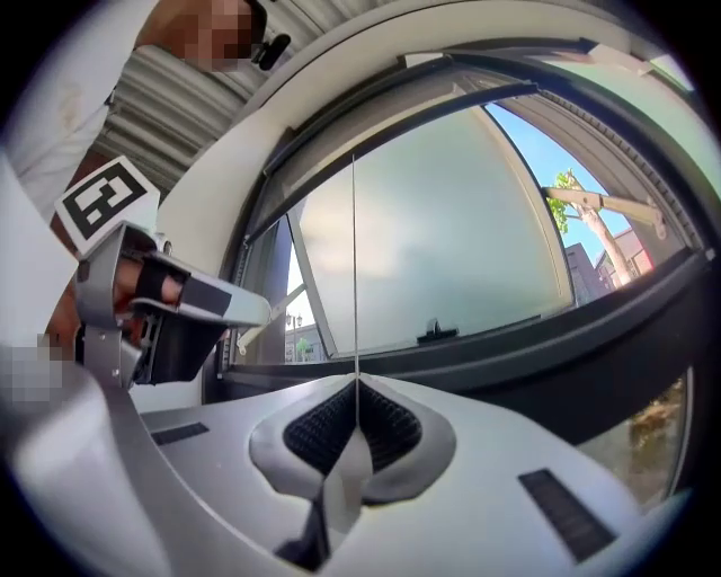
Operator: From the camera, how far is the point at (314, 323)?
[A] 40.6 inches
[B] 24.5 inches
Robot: [B]
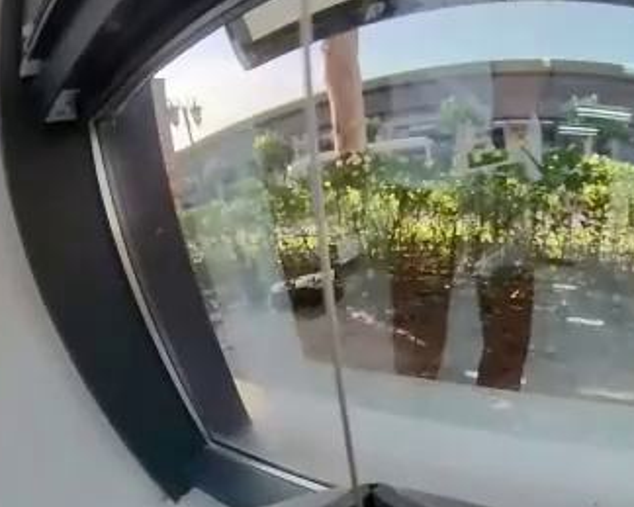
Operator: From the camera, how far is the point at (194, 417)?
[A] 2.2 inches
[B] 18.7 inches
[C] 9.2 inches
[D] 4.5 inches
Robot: [B]
